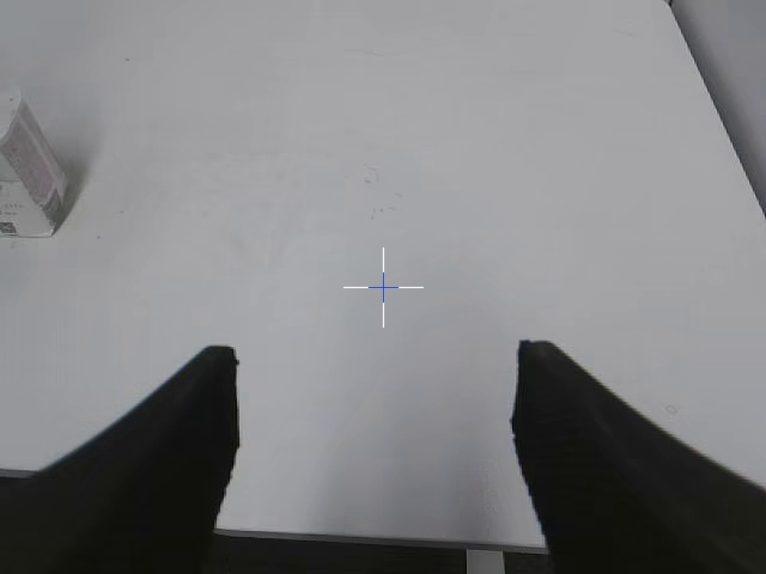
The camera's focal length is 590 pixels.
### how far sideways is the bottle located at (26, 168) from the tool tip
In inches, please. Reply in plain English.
About 9.0 inches left.

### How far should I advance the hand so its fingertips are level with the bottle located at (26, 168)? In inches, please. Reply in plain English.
11.5 inches forward.

